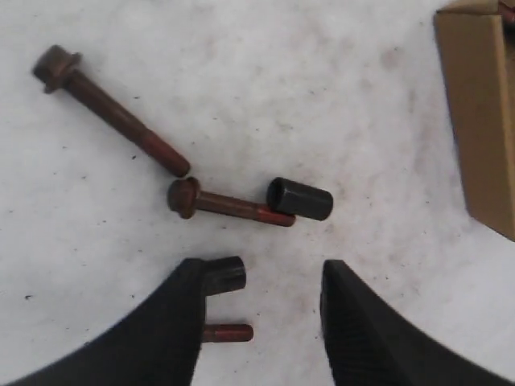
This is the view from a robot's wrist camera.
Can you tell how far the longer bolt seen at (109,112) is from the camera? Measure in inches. About 6.5in.
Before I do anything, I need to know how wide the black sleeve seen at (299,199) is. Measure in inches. About 0.7in.
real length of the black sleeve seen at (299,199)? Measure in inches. About 1.5in.
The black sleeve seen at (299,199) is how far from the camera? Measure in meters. About 0.210m.
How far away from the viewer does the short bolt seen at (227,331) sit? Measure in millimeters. About 228mm.
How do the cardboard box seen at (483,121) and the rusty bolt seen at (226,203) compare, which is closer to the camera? The rusty bolt.
